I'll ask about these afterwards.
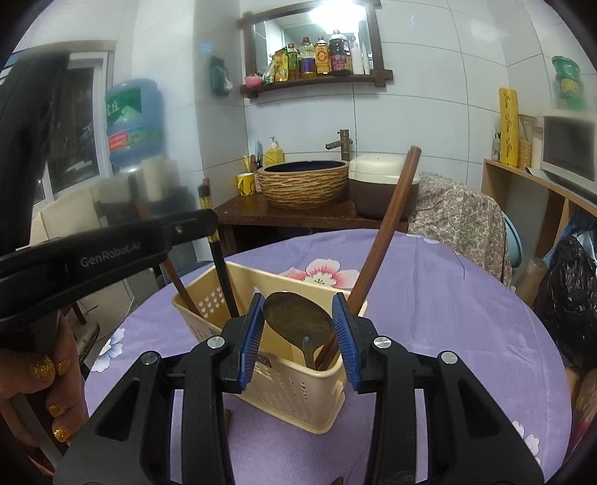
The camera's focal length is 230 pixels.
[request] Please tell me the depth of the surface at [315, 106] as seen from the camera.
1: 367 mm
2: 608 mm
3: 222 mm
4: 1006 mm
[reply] 4
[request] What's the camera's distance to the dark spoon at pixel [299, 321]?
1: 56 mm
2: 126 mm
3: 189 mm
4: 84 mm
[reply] 2
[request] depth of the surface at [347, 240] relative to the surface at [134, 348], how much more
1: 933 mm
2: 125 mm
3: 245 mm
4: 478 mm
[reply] 3
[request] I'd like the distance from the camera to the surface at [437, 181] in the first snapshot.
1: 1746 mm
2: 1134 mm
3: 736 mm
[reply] 3
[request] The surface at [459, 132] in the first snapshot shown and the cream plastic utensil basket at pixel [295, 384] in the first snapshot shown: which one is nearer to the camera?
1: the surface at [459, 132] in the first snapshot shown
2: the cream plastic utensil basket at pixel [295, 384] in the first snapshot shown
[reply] 2
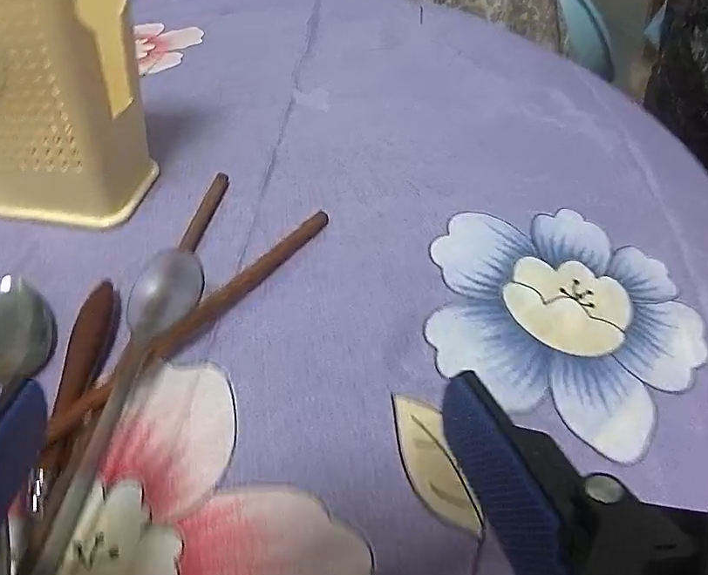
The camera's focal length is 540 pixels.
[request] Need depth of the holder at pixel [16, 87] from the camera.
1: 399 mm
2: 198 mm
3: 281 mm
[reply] 2
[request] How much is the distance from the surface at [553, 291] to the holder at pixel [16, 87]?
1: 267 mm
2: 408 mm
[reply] 1
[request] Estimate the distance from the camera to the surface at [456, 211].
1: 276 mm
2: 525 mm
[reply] 1
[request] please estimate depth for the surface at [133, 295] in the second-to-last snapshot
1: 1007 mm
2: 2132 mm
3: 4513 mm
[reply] 1
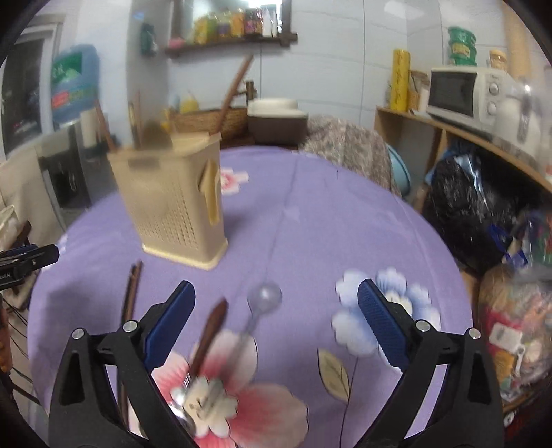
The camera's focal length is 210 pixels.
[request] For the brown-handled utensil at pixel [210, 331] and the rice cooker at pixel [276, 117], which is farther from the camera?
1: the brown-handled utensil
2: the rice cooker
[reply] 2
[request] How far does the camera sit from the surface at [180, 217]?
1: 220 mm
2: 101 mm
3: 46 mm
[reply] 1
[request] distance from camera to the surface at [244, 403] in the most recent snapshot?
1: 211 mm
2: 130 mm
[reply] 2
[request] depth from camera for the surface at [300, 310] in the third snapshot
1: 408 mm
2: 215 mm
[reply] 2
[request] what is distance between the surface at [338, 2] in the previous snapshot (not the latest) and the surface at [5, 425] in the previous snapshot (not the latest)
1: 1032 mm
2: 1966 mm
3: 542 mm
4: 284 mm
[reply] 3
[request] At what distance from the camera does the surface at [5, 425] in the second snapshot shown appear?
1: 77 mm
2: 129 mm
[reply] 1
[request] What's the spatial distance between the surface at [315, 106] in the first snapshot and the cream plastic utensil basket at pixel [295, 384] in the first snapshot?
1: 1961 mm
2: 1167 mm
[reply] 2
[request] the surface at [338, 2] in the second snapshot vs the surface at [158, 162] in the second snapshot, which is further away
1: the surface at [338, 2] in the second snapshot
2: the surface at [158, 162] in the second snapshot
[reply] 1
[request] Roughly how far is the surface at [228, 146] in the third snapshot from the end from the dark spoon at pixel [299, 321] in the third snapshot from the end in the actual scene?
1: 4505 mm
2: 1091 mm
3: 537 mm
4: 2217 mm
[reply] 2
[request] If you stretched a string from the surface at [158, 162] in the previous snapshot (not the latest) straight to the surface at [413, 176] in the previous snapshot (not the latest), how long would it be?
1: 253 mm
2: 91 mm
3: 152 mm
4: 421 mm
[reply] 3
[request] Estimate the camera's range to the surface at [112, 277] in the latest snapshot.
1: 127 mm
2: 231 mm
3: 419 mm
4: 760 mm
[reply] 2
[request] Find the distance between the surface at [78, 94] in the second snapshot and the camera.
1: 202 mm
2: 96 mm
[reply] 1
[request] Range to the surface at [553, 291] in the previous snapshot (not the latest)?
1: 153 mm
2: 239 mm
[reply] 2
